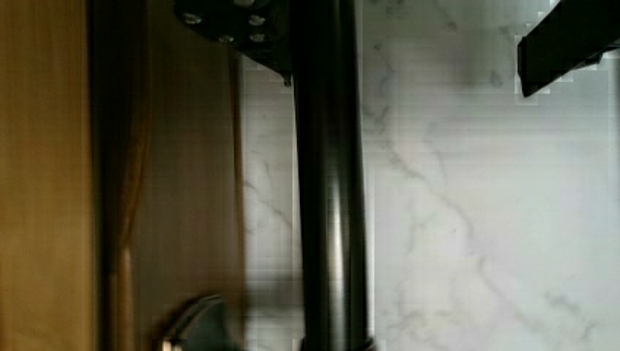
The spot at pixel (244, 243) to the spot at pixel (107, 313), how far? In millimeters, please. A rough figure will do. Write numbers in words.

One hundred twenty millimetres.

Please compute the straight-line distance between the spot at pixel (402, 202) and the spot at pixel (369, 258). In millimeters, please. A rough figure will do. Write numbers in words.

Thirty-two millimetres.

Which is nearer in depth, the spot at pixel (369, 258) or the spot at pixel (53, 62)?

The spot at pixel (53, 62).

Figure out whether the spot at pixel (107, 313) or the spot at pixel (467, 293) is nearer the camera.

The spot at pixel (107, 313).

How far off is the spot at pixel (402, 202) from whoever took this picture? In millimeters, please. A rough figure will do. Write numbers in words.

Two hundred twenty millimetres.

